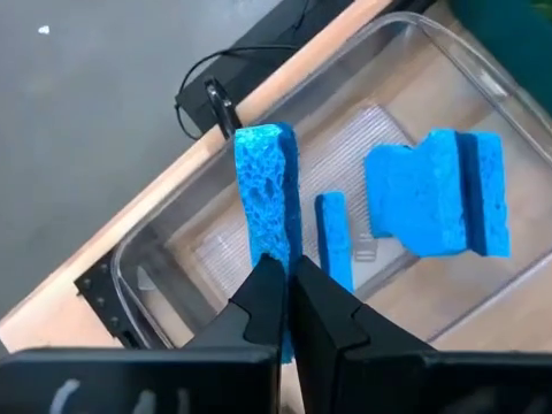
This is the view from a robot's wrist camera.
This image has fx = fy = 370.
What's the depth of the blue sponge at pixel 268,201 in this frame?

10.1 cm

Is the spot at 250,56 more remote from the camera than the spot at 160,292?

yes

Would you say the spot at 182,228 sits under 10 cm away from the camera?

no

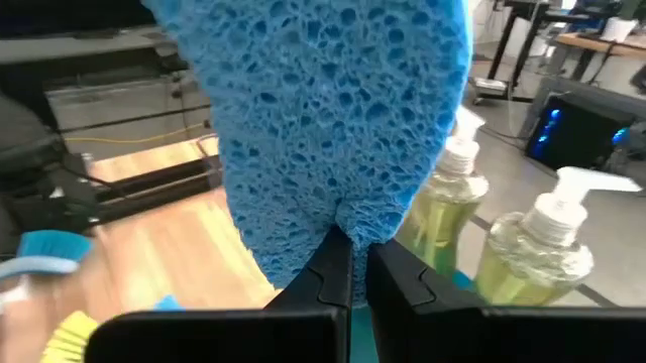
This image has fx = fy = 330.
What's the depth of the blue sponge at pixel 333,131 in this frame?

8.4 cm

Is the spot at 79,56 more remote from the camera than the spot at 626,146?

no

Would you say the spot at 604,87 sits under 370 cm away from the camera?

yes

